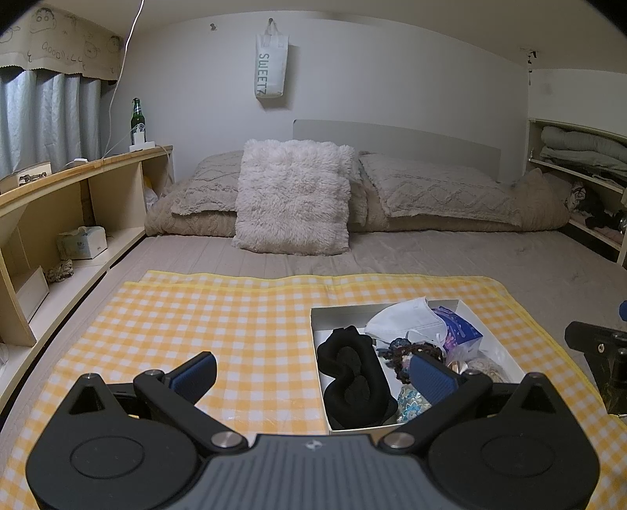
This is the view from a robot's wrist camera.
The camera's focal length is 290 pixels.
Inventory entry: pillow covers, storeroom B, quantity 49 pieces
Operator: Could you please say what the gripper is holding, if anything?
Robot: The gripper does not appear to be holding anything.
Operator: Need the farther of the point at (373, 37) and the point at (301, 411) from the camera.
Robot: point at (373, 37)
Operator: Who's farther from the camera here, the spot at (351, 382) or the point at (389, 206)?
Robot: point at (389, 206)
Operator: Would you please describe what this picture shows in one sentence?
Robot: The picture shows a bedroom with a large bed, where an open box of assorted items sits on a checked cloth in front of a robotic gripper.
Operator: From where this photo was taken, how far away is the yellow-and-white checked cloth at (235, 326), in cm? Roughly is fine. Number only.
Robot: 57
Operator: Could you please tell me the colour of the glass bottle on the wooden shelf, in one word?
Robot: Green
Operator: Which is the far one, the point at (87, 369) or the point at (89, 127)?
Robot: point at (89, 127)
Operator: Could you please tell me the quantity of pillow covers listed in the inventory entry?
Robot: The listed quantity is 49 pieces.
